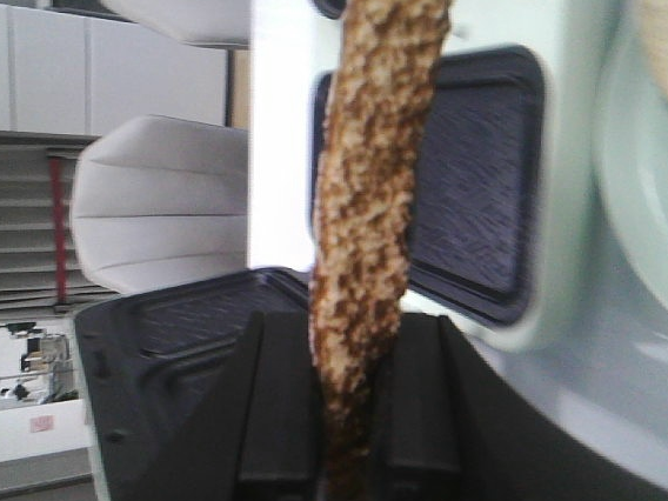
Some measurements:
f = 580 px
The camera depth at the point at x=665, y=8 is 24.3 cm.
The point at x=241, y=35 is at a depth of 108.5 cm.
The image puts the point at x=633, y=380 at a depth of 28.9 cm.
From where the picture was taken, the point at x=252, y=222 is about 77.8 cm away.
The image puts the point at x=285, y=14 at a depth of 65.2 cm.
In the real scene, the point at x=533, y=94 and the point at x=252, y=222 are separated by 55.9 cm, point to point.
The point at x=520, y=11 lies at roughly 26.2 cm from the camera.
